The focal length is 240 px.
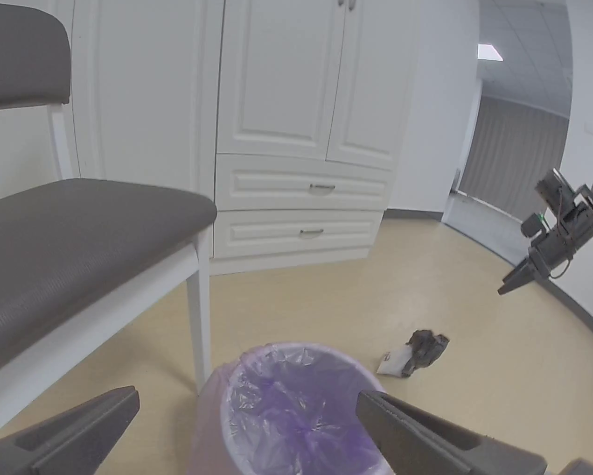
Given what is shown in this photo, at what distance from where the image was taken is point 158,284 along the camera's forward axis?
0.225 metres

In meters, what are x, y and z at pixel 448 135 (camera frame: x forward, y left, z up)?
(2.005, -1.377, 0.930)

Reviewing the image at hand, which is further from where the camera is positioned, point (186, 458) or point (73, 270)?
point (186, 458)

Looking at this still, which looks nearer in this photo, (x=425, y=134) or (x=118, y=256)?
(x=118, y=256)

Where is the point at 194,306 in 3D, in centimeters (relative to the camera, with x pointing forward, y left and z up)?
(32.9, 15.1, -10.2)

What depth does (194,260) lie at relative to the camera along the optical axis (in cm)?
28.9

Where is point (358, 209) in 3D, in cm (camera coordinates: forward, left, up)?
(106.3, -26.9, 12.5)

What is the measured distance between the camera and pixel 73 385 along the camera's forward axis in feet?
1.115

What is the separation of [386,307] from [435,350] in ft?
1.169

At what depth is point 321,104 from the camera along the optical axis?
2.598 feet

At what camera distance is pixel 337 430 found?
0.310 meters

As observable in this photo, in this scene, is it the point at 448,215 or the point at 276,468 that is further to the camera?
the point at 448,215

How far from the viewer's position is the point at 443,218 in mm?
2515

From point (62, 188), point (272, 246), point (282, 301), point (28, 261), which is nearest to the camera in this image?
point (28, 261)

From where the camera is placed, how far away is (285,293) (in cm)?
86.8

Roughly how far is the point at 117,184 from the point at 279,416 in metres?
0.421

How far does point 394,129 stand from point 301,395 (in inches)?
40.71

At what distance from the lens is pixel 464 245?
1.905 m

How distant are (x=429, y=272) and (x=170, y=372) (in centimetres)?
130.8

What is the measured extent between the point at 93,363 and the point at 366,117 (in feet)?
3.922

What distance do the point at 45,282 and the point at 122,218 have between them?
0.346 feet

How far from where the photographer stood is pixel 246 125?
701mm

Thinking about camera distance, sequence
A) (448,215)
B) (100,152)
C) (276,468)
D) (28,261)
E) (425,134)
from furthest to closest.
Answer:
(448,215)
(425,134)
(100,152)
(276,468)
(28,261)
